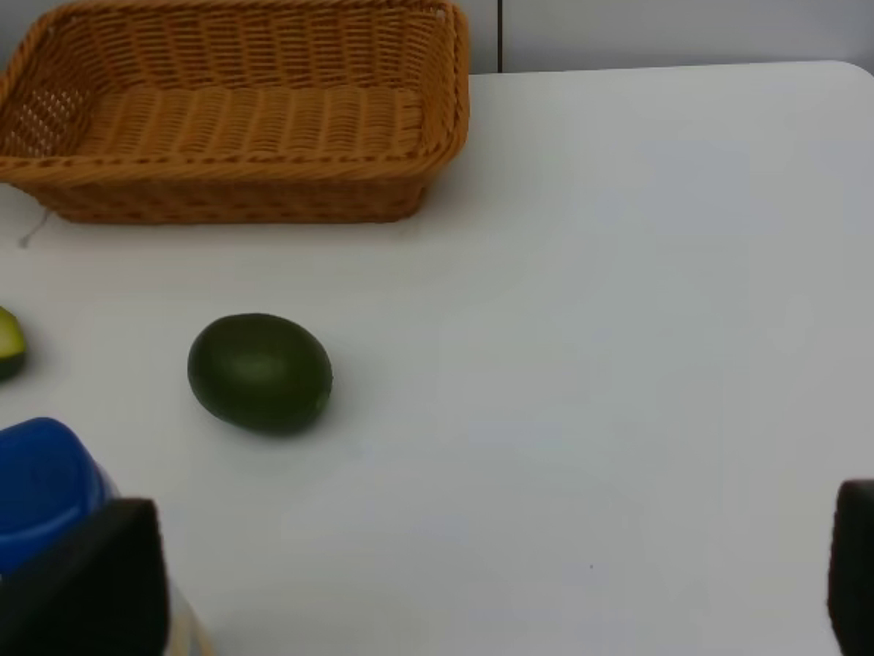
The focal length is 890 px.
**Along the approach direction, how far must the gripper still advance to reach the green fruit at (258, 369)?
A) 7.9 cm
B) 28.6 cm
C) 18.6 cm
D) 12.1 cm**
B

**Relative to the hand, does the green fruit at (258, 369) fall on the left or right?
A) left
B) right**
A

